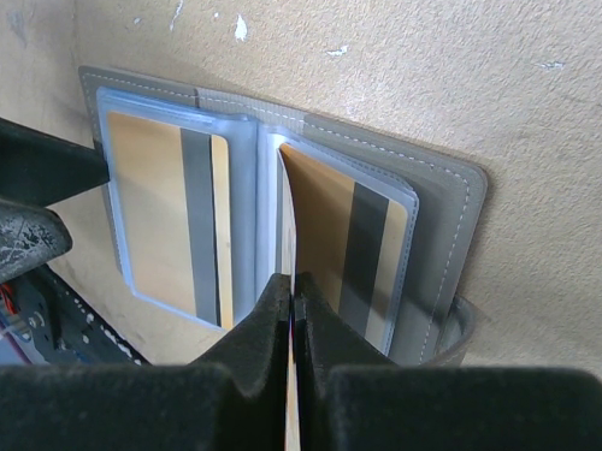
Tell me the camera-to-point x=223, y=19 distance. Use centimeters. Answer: 15.3 cm
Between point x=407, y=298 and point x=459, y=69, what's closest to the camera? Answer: point x=459, y=69
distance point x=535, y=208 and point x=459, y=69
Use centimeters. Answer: 3.9 cm
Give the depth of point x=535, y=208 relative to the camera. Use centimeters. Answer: 11.8 cm
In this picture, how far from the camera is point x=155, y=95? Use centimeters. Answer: 18.9 cm
